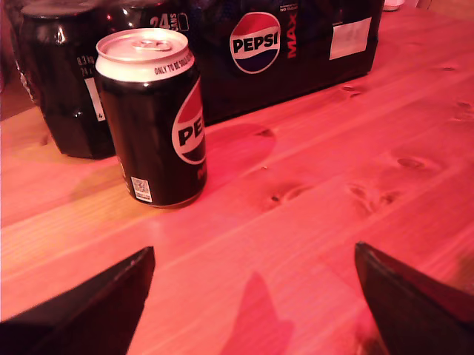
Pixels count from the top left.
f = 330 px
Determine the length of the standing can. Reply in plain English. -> It measures roughly 12 cm.
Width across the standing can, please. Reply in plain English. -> I'd put it at 6 cm.
